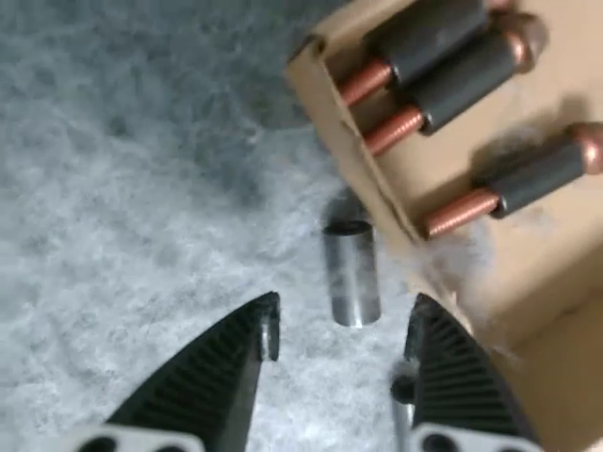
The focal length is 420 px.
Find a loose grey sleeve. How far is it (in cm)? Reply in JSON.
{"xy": [350, 273], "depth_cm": 15.2}
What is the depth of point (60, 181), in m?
0.129
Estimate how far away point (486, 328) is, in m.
0.182
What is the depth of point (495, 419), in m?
0.080
